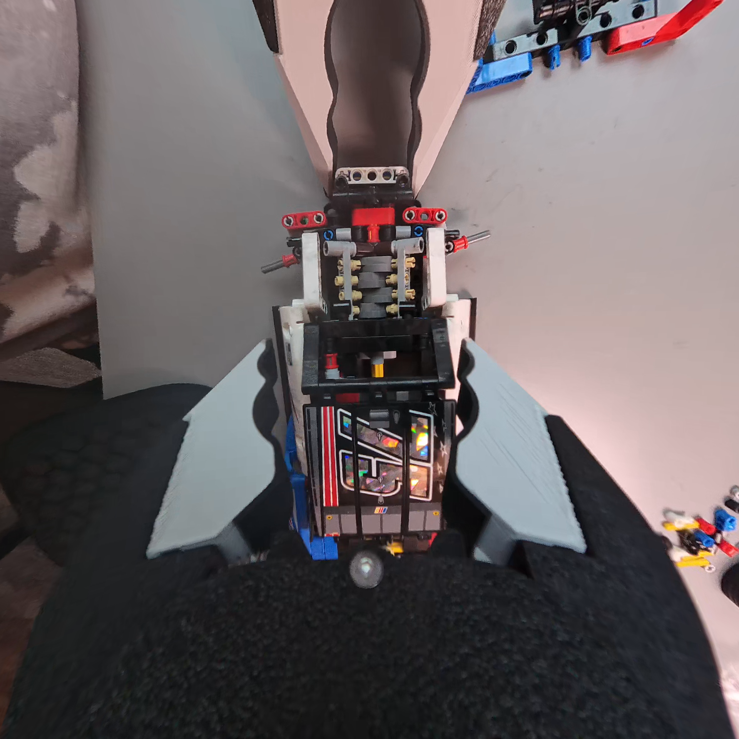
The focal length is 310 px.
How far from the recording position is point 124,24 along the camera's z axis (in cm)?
16.6

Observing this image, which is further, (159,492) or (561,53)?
(561,53)

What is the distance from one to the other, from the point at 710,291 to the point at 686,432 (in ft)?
0.321

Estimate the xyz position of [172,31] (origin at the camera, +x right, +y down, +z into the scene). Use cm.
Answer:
(-10.6, -18.2, 16.7)

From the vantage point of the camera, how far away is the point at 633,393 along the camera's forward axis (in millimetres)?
214

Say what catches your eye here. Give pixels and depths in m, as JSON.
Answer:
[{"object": "stickered black roof panel", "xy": [380, 455], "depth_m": 0.150}, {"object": "car", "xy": [376, 280], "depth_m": 0.164}, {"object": "white beam", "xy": [372, 175], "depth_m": 0.167}]

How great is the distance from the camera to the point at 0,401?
0.287 m

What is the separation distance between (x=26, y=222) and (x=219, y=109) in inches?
4.87

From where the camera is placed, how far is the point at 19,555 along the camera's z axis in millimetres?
1096

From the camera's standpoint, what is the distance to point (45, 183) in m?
0.168

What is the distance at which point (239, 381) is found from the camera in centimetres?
10.3

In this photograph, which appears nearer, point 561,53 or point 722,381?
point 561,53

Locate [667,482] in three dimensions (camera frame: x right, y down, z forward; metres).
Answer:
(0.222, 0.084, 0.230)

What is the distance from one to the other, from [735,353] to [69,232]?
0.428m

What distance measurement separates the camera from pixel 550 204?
0.611ft

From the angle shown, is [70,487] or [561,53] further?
[70,487]

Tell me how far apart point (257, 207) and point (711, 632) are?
1.607 ft

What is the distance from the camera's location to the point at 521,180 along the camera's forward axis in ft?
0.601
